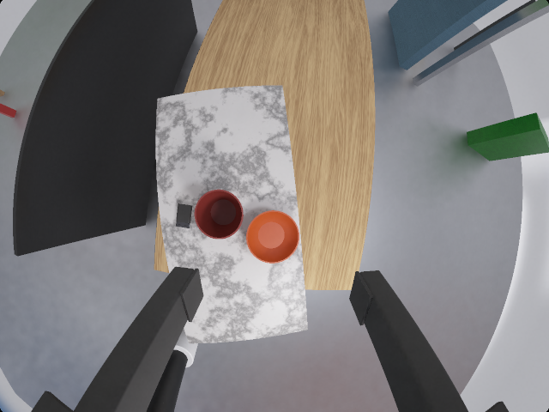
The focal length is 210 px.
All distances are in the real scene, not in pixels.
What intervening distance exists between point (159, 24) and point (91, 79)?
504mm

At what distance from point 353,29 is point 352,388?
240.8cm

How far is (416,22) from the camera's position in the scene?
39.01 inches

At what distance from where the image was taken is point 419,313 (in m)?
1.381

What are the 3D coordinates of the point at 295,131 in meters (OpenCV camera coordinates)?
(0.052, -0.183, 0.501)

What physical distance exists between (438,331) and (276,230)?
2.303m

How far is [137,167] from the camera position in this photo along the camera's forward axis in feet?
2.888

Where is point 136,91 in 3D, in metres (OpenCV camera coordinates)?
(-0.596, -0.496, 0.690)

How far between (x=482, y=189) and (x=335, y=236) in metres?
2.357

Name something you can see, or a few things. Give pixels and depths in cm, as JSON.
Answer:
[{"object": "bowl", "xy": [273, 237], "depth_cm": 49.1}, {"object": "cup", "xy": [219, 214], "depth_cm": 47.2}, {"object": "plug", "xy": [184, 215], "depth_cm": 45.3}]

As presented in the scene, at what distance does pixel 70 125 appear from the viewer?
37.8cm

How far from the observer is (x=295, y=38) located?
1.638 feet

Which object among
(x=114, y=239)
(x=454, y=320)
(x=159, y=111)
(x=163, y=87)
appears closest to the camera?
(x=159, y=111)

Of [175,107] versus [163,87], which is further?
[163,87]

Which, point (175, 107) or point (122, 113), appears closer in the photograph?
point (175, 107)

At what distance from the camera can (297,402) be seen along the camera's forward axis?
1.226 metres

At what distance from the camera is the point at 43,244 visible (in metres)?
0.321

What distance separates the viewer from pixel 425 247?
1.362 meters
